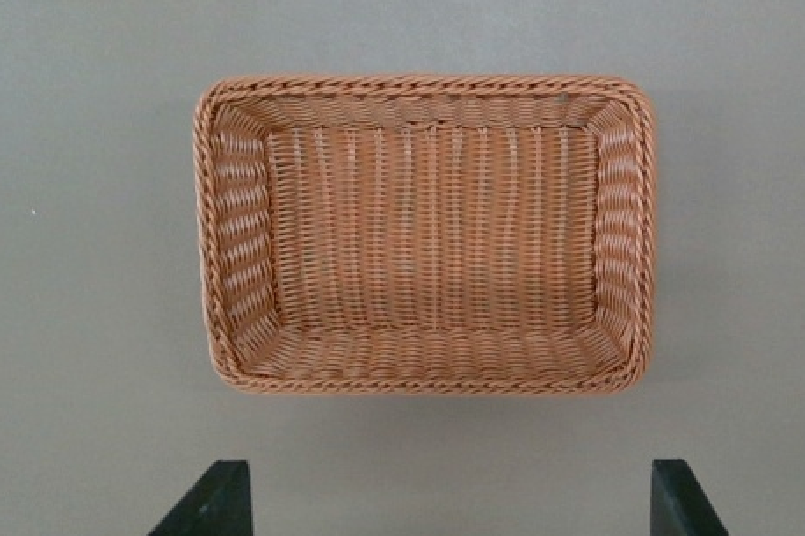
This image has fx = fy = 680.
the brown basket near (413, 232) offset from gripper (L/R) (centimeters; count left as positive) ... 6
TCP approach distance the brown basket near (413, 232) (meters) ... 0.41
